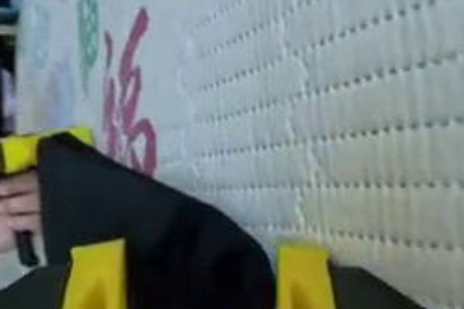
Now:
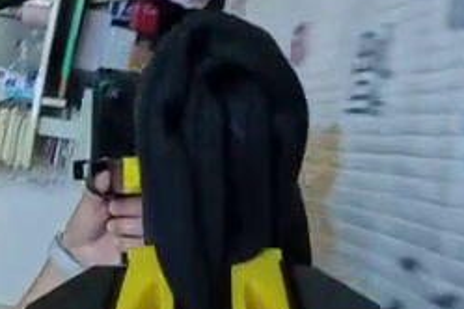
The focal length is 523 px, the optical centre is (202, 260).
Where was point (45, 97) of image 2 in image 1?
out of view
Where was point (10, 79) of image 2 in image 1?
out of view
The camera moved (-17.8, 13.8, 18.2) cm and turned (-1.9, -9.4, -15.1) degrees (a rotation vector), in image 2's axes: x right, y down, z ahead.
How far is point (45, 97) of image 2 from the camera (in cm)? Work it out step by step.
In image 1: out of view, so can't triangulate
Estimated depth ≈ 230.8 cm
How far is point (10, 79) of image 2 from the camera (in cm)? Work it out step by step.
In image 1: out of view, so can't triangulate
Estimated depth ≈ 236.5 cm
